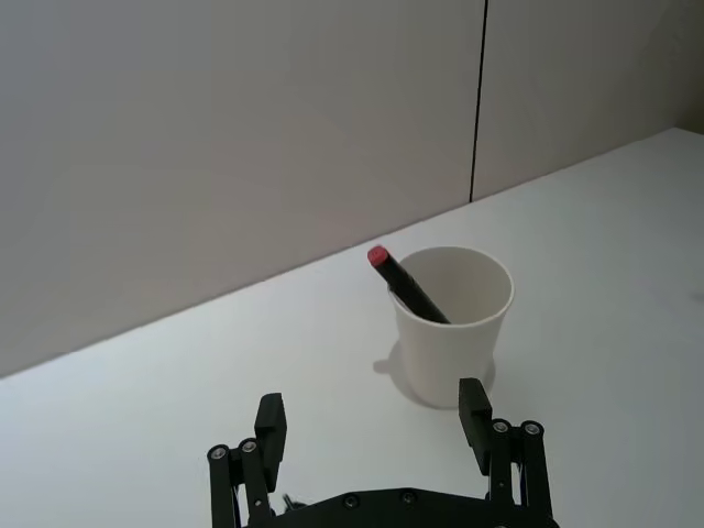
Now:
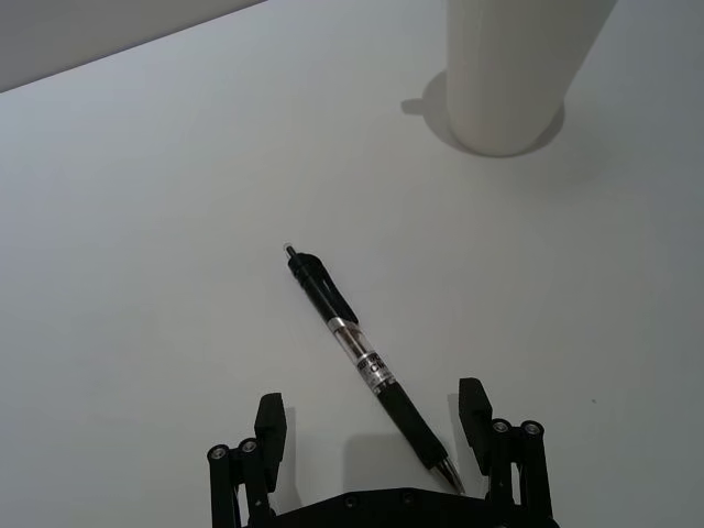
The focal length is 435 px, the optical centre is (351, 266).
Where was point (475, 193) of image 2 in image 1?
[431, 438]
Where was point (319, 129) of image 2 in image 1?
[310, 387]
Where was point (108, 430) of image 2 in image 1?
out of view
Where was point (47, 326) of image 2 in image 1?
out of view
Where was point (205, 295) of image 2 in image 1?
out of view
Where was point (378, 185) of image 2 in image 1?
[355, 434]
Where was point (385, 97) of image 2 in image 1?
[360, 359]
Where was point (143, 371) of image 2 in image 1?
out of view
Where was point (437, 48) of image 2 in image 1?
[397, 319]
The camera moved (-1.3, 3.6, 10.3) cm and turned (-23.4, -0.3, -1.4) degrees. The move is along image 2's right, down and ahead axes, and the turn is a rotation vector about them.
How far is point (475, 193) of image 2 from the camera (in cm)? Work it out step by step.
Match in image 1: (431, 438)
Lens distortion: small
Corrected for the turn = (431, 438) rotated by (23.4, 0.3, 1.4) degrees = (426, 254)
Disparity in y = 254 - 193 = 61 px
Pixels from centre = 254 - 266 = -12 px
Depth = (focal length × move down - pixels from centre × move ahead) / disparity = (435 × 3.6 - (-12) × 10.3) / 61 = (1566 - (-123.6)) / 61 = 1689.6 / 61 = 27.7 cm
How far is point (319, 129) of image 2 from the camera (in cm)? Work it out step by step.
Match in image 1: (310, 387)
Lens distortion: small
Corrected for the turn = (310, 387) rotated by (23.4, 0.3, 1.4) degrees = (313, 205)
Disparity in y = 205 - 129 = 76 px
Pixels from centre = 205 - 266 = -61 px
Depth = (focal length × move down - pixels from centre × move ahead) / disparity = (435 × 3.6 - (-61) × 10.3) / 76 = (1566 - (-628.3)) / 76 = 2194.3 / 76 = 28.9 cm
